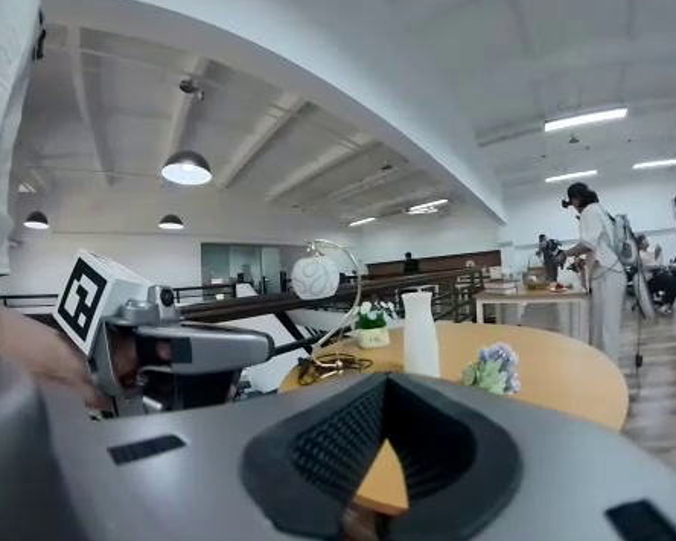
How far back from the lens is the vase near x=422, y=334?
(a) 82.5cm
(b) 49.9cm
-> (b)
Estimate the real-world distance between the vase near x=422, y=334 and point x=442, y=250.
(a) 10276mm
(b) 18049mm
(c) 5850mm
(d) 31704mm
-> (c)
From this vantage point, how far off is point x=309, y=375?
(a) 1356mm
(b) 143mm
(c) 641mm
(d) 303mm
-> (c)
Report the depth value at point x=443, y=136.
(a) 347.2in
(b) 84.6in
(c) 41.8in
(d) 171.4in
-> (b)
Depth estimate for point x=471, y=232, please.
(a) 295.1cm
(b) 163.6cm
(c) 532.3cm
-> (c)
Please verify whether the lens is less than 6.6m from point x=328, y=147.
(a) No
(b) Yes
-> (b)
